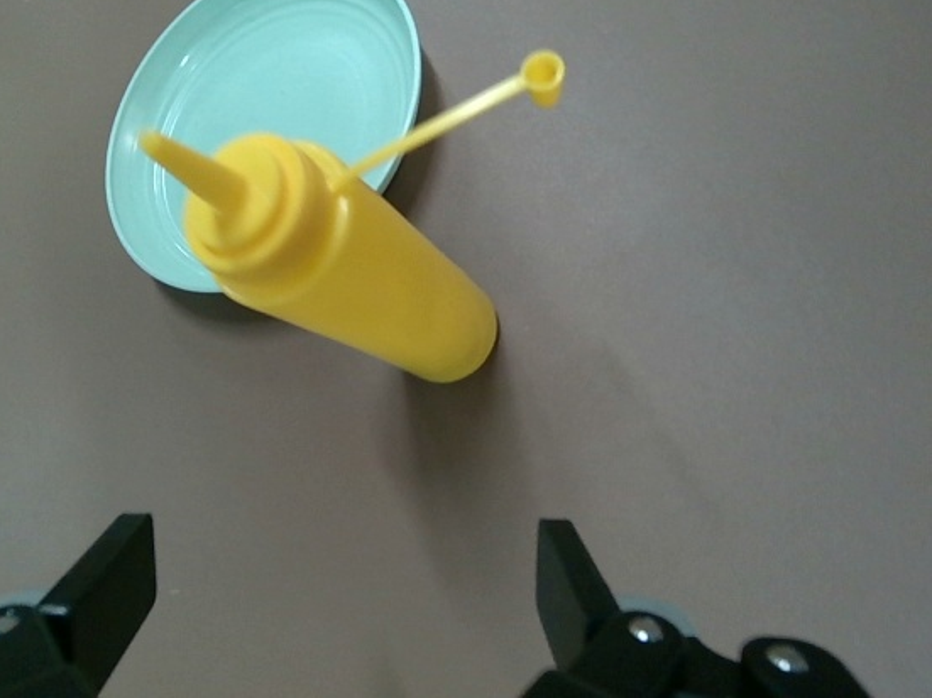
[request] What is the separation between the fingertips and the yellow squeeze bottle (cm)? Leave out the unit.
[reply] 7.5
[request] Align with the mint-green plate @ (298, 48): left or right?
[reply] left
[request] Moving forward 9 cm along where it's aimed, does the hand stay short of the mint-green plate? Reply YES or NO.
[reply] YES
[request] Where does the mint-green plate lie vertically with respect to the gripper's line of approach, according to the wrist camera (cm)? Leave out the unit. Use signs: + is down.
[reply] -17.5
